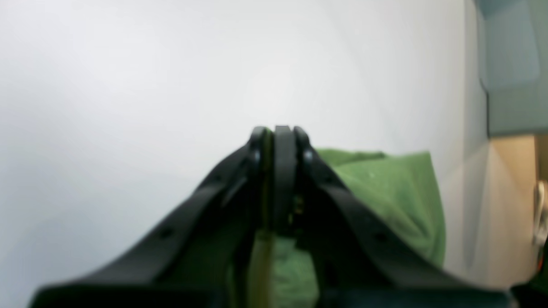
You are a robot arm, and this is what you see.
[request] Which of pixel (298, 108) and pixel (377, 88) is the camera farther from?
[reply] pixel (377, 88)
[request] Which of pixel (115, 108) and pixel (287, 84) is the camera farther from?
[reply] pixel (287, 84)
[request] Which of pixel (460, 117) and pixel (205, 137) is the camera farther from?
[reply] pixel (460, 117)
